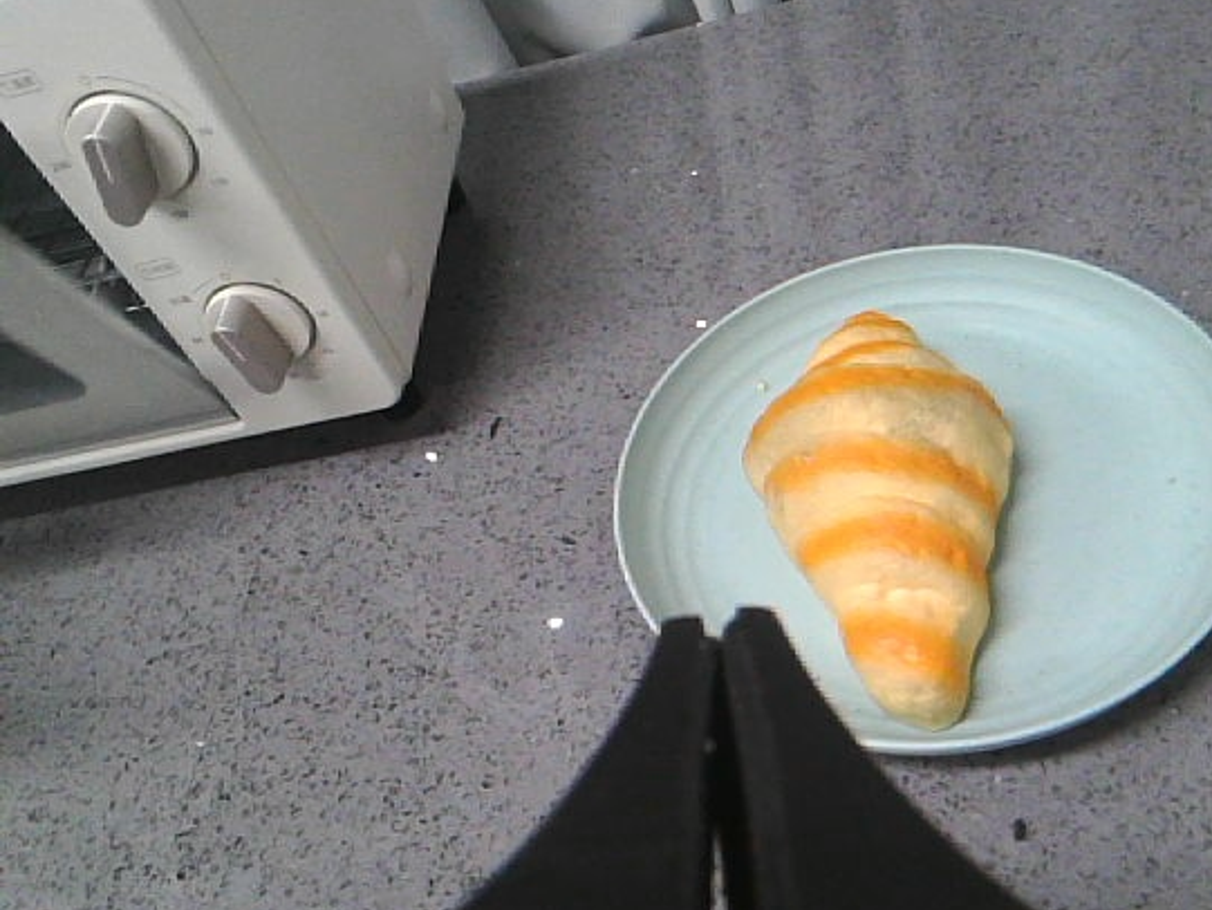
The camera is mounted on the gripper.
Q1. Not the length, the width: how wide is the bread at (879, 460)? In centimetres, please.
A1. 7.4 cm.

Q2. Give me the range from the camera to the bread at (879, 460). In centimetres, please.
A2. 32.1 cm.

